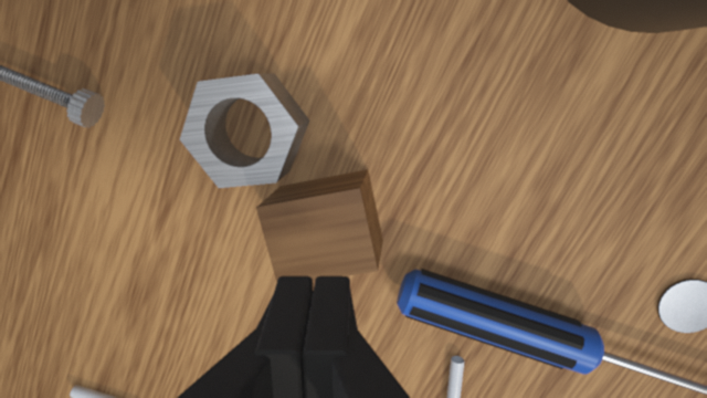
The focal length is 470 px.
please estimate depth for the block @ (323, 227)
[mm]
Estimated at 162 millimetres.

How far off is the point at (243, 90) from whoever took this picture (mm)?
The camera is 164 millimetres from the point at (243, 90).

How far off is the screwdriver @ (514, 325) from whoever took this picture (mm)?
Its depth is about 177 millimetres.

Any idea how far the coin @ (684, 305) is from the point at (626, 254) (mm)?
About 30 millimetres, straight-line.

how far is the screwdriver @ (514, 325) from the nut @ (217, 140) in real life
[mm]
approx 132 millimetres

Is the coin @ (684, 305) nearer to the camera than the point at (62, 353), or the other way round?
The nearer one is the coin @ (684, 305).

How far back from the lens is the bolt @ (77, 105) (mm)?
The depth is 180 millimetres.

